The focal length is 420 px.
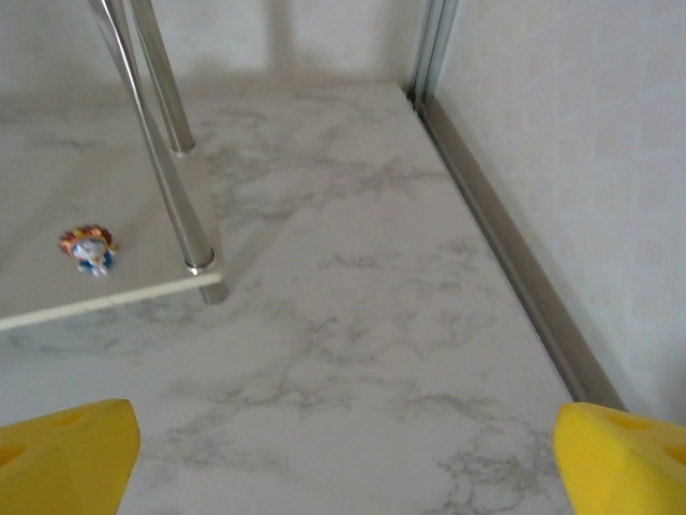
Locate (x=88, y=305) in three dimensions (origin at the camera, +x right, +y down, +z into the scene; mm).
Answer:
(-217, 38, 357)

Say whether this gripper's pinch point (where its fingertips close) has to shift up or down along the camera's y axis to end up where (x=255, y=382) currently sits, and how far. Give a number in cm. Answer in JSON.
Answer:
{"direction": "down", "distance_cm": 7.6}

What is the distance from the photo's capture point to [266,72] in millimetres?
632

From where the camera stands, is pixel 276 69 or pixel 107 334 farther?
pixel 276 69

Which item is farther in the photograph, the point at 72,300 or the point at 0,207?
the point at 0,207

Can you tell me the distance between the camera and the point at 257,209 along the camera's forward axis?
51.1 cm

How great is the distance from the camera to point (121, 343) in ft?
1.318

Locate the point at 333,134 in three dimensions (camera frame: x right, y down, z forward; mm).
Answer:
(-13, -181, 604)

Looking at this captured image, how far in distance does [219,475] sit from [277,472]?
0.047m

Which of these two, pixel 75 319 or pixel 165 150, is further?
pixel 75 319

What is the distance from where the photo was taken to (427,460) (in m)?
0.361

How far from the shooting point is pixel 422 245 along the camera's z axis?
0.498m

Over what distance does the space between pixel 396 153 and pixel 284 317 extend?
29.3 centimetres

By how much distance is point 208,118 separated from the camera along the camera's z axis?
1.984ft

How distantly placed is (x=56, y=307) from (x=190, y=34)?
1.326 ft

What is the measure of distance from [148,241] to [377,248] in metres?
0.243

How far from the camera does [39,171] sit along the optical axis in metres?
0.436

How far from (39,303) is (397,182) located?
16.13 inches

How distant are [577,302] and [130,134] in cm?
60.1

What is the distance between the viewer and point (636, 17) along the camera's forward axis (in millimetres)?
338

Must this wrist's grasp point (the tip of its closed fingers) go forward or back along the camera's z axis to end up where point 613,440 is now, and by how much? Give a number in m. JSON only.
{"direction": "back", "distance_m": 0.019}

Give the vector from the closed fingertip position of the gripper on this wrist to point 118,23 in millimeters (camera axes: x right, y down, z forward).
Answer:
(-109, -151, 108)

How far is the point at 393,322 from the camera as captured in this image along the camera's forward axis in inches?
17.17

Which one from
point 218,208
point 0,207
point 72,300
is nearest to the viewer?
point 72,300

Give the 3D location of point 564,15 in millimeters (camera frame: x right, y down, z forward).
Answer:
(216, -239, 407)

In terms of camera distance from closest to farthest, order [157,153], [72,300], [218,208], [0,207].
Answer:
[157,153]
[72,300]
[0,207]
[218,208]

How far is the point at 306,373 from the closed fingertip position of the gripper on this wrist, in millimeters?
314
